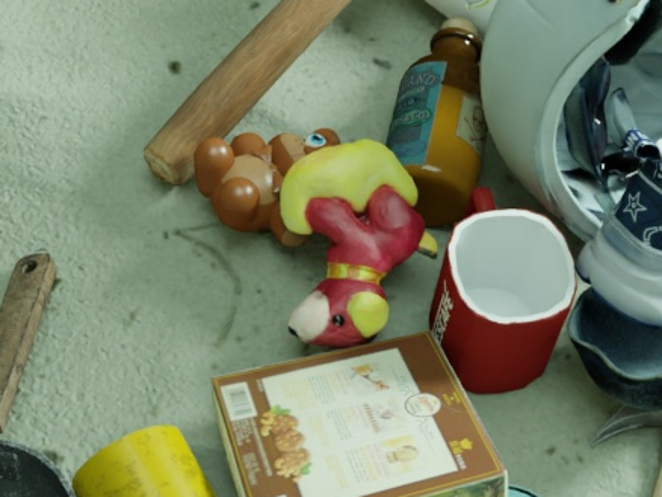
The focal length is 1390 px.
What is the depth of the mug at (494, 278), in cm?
89.9
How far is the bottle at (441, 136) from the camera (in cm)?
98.0
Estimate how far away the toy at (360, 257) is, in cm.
89.8
